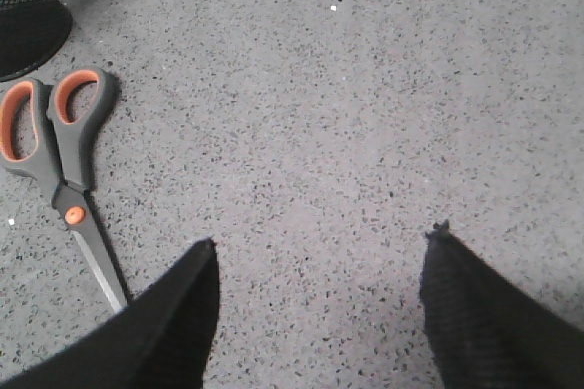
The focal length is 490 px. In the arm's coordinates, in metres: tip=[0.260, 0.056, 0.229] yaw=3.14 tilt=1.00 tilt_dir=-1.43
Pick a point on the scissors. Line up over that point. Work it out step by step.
Scissors: pixel (58, 163)
Spot straight below the gripper: (385, 364)
Offset right in the picture ≈ -0.178 m
Offset up in the picture ≈ 0.120 m
Picture right, in the arm's axes = (cos(yaw), sin(yaw)) = (cos(3.14), sin(3.14)) = (-1.000, 0.002)
Picture up, in the arm's axes = (-sin(yaw), cos(yaw)) = (-0.002, -1.000)
Move = offset right * picture right + offset up * picture up = -0.178 * (-1.000, 0.002) + 0.120 * (-0.002, -1.000) = (0.178, -0.120) m
Goal = tip + move = (0.260, 0.056) + (0.178, -0.120) = (0.438, -0.064) m
Distance to move = sqrt(0.178^2 + (-0.120)^2) = 0.215 m
Lined up before moving (within 0.02 m)? 0.215 >= 0.02, so no
